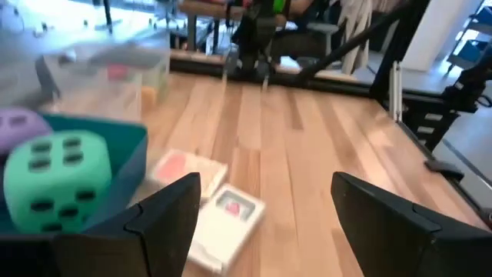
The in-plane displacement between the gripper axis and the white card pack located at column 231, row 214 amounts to one inch to the left and five inches down.
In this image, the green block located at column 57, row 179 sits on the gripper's left.
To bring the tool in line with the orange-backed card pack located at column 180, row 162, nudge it left.
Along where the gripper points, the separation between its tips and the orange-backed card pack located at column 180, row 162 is nine inches.
